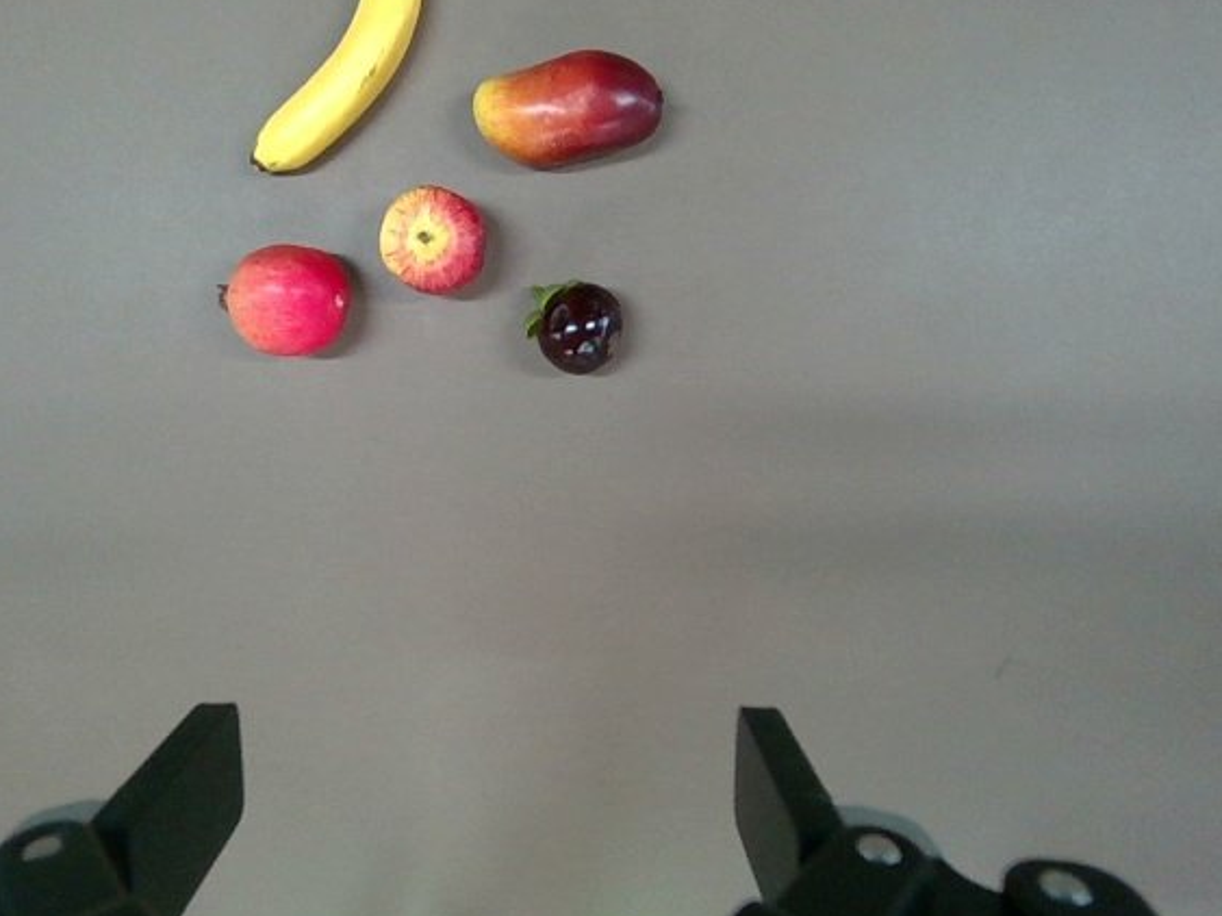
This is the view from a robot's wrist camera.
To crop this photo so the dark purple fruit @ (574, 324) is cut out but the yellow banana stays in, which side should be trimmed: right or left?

Right

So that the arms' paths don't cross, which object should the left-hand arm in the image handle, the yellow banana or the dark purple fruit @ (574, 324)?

The yellow banana

